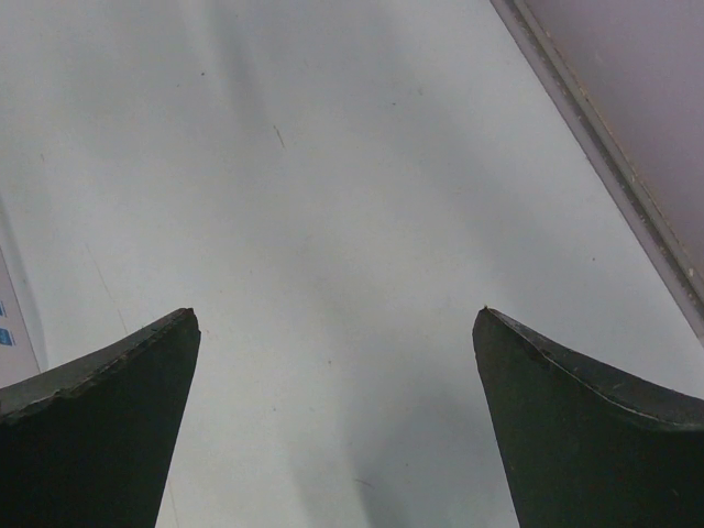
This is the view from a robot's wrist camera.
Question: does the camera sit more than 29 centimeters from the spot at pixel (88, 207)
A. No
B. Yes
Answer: B

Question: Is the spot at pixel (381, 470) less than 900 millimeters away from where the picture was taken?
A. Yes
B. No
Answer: A

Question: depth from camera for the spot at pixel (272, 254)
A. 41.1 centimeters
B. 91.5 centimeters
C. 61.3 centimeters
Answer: A

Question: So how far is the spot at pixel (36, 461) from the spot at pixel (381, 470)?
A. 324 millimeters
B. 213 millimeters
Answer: A

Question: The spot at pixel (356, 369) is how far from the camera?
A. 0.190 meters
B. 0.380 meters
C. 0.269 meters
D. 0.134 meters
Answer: B

